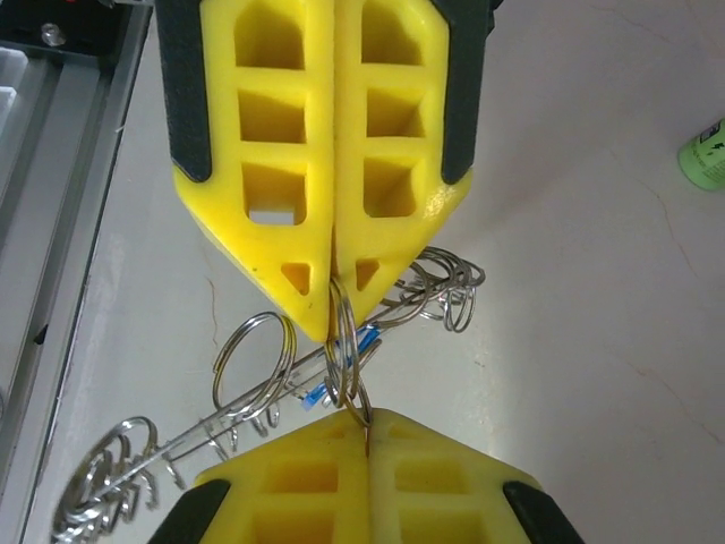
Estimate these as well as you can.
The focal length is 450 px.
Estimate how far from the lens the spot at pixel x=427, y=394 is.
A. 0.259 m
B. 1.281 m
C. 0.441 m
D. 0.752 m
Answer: A
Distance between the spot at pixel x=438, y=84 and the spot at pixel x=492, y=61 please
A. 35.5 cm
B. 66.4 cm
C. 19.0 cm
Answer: A
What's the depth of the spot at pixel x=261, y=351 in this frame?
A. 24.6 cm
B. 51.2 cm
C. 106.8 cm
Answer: A
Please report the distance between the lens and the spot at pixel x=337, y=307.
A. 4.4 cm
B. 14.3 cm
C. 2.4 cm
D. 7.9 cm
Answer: D
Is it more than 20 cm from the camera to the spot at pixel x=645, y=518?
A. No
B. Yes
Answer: B
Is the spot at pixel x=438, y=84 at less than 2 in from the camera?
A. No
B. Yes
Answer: A
